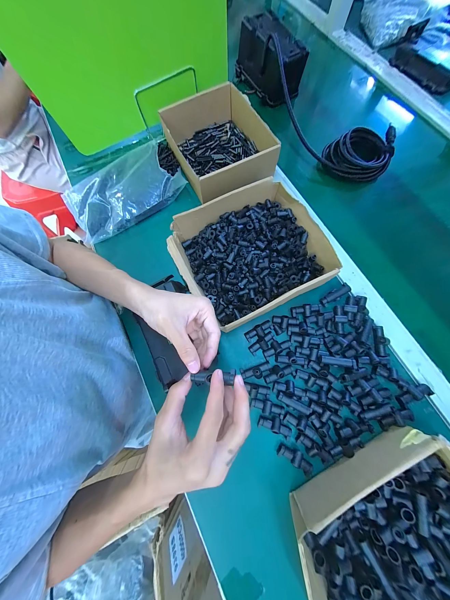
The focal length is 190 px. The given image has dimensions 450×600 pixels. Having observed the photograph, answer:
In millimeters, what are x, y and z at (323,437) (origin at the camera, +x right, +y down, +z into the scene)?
(145, 201, 283)

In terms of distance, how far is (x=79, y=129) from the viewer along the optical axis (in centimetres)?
46.2

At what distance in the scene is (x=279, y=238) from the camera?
0.343m

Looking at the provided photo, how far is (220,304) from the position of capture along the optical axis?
0.336m

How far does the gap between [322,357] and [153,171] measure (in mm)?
490

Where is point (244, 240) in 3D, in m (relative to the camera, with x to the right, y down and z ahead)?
(0.035, -0.105, 0.341)

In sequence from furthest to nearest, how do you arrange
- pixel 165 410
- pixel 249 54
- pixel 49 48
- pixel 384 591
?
pixel 249 54 > pixel 49 48 > pixel 384 591 > pixel 165 410

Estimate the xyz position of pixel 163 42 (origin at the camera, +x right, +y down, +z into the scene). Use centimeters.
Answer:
(-8.3, -34.4, 25.7)

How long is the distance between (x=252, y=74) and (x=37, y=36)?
0.459m

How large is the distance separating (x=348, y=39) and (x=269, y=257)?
29.14 inches

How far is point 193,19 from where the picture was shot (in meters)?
0.214

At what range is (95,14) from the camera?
23.9cm

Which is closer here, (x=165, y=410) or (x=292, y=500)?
(x=165, y=410)

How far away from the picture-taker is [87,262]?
29.5cm

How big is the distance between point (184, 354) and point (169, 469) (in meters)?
0.101

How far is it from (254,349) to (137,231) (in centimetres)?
35.5

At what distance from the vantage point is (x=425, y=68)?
0.480 meters

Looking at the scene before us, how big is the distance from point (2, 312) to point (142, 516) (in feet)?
1.386

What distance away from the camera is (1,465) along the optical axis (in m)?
0.149

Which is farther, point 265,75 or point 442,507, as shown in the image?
point 265,75

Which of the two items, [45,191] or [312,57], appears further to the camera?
[45,191]

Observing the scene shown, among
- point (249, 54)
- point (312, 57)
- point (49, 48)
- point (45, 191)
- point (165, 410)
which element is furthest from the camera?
point (45, 191)

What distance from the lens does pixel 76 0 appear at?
22.8 centimetres
